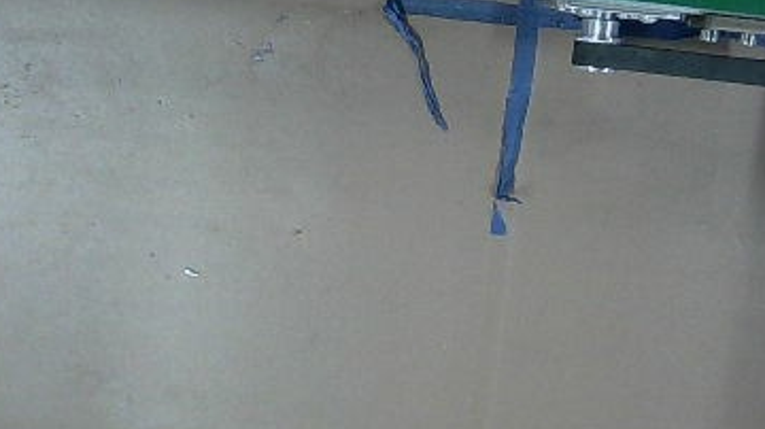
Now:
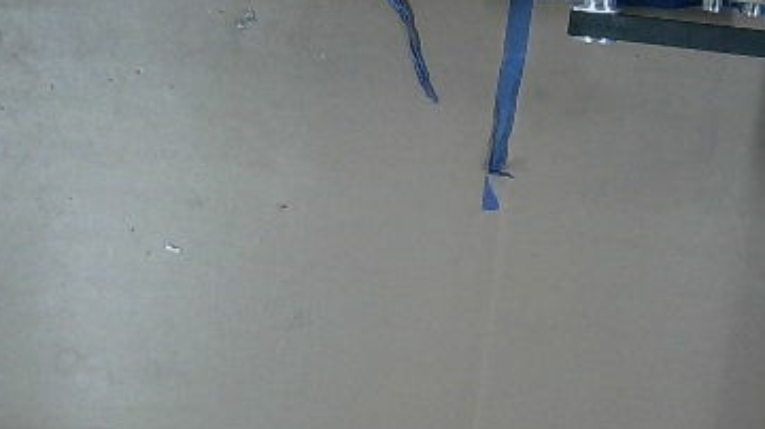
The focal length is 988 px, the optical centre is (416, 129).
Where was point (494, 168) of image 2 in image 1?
[502, 194]
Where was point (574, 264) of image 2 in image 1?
[580, 287]
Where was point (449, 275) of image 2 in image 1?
[459, 298]
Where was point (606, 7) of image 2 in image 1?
[608, 38]
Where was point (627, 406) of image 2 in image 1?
[634, 427]
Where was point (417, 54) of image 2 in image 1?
[427, 84]
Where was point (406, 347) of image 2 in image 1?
[418, 368]
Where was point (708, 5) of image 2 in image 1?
[706, 35]
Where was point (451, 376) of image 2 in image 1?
[461, 398]
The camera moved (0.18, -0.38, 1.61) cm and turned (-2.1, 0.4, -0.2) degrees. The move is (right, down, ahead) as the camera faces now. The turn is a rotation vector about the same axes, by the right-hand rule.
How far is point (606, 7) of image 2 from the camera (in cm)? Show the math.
In image 1: (608, 38)
Lens distortion: small
Corrected for the turn = (608, 38) rotated by (2.1, -0.4, 0.2) degrees = (602, 2)
Shift in y = 2 − 7 = -5 px, too small to triangulate
Depth by eye ≈ 38.3 cm
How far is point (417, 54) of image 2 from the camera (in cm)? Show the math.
In image 1: (427, 84)
Lens distortion: small
Corrected for the turn = (427, 84) rotated by (2.1, -0.4, 0.2) degrees = (420, 48)
Shift in y = 48 − 54 = -6 px, too small to triangulate
Depth by eye ≈ 43.2 cm
